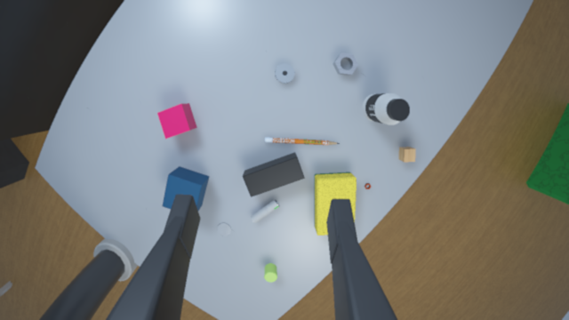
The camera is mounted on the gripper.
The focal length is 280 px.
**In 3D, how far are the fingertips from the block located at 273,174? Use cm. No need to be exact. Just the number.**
28

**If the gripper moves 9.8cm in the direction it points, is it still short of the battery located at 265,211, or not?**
Yes

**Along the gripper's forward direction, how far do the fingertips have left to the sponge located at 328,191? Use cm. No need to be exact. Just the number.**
20

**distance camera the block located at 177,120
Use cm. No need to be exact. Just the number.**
38

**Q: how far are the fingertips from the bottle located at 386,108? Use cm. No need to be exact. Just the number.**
28

